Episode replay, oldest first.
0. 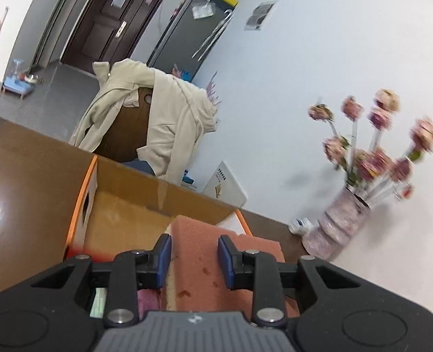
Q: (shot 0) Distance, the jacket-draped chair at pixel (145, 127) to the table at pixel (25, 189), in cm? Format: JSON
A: {"value_cm": 75.3}
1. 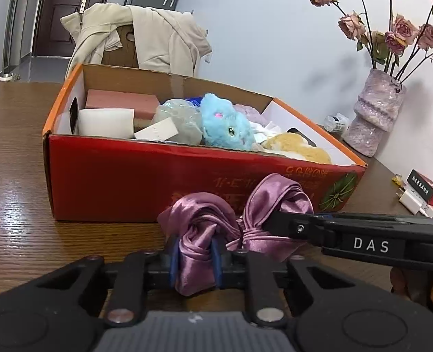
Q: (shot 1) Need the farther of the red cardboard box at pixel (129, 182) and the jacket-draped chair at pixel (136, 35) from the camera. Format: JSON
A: {"value": "jacket-draped chair"}
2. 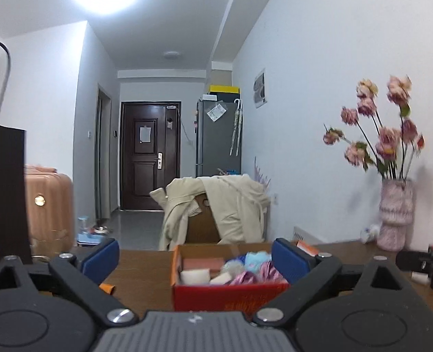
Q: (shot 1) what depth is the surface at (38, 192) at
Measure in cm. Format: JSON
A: {"value_cm": 17.0}
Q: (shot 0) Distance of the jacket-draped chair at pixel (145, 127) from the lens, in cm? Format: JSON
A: {"value_cm": 105.1}
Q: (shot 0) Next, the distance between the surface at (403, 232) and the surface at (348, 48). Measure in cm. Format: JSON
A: {"value_cm": 87.8}
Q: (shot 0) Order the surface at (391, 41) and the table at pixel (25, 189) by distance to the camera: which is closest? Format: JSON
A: {"value": "table at pixel (25, 189)"}
